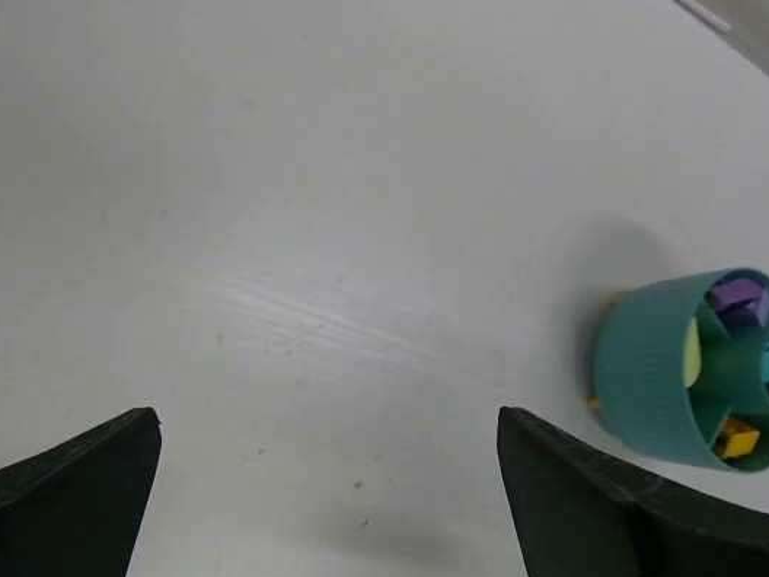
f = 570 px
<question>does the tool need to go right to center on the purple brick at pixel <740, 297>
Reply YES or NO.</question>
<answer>YES</answer>
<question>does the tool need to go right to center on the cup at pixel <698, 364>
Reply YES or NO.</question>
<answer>YES</answer>
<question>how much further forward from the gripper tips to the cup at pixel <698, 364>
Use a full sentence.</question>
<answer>Counting only the direction the gripper points, the cup at pixel <698, 364> is ahead of the jaw tips by 16.6 cm.</answer>
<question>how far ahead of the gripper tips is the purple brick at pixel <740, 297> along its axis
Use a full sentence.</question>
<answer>The approach depth from the fingertips to the purple brick at pixel <740, 297> is about 18.8 cm.</answer>
